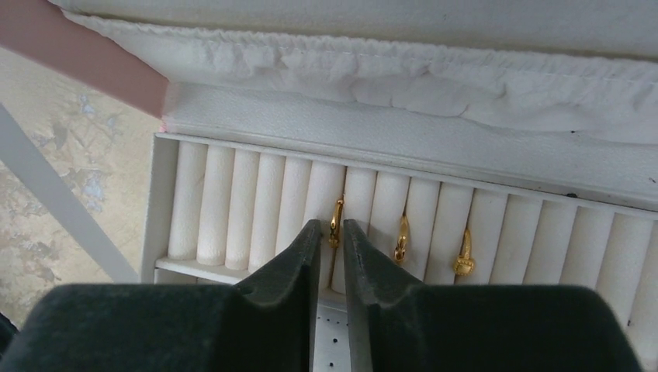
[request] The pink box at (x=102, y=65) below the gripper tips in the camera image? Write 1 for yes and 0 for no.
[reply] 0
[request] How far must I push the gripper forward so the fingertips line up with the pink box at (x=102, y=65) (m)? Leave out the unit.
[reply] 0.025
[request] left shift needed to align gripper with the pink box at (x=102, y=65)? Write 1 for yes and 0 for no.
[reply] 1
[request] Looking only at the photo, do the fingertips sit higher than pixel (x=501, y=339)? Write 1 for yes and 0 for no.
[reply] 1
